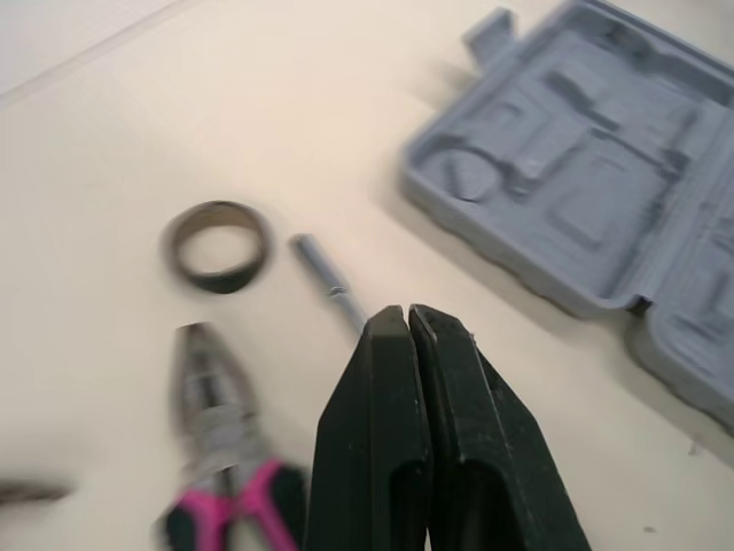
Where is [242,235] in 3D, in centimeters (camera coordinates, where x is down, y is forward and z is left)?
(-1.7, 19.2, 5.3)

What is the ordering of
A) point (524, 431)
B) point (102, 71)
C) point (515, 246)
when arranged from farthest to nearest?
point (102, 71)
point (515, 246)
point (524, 431)

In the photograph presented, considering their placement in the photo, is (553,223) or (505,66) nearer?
(553,223)

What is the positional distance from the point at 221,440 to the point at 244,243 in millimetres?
81

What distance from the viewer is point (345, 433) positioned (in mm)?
63

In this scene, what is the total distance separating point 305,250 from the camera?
0.189 meters

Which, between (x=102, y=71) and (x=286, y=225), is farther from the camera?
(x=102, y=71)

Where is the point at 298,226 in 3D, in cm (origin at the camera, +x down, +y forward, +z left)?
(-2.1, 19.5, 3.0)

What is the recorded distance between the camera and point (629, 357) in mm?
182

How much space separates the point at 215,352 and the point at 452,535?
11.6 cm

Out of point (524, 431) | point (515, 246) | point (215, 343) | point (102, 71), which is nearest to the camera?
point (524, 431)

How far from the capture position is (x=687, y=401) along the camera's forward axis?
0.175 m

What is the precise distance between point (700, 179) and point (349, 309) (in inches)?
7.27

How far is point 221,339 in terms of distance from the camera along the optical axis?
0.169 meters

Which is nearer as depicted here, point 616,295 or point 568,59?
point 616,295

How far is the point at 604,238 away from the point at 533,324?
0.185ft

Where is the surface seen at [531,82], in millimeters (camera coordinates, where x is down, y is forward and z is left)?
(-105, 244, -89)

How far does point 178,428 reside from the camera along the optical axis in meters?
0.154

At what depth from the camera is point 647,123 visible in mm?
240

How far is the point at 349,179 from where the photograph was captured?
0.209 m

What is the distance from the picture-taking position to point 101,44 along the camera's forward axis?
0.793 feet

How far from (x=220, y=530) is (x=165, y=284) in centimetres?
9.2

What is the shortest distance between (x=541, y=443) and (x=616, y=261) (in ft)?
0.529
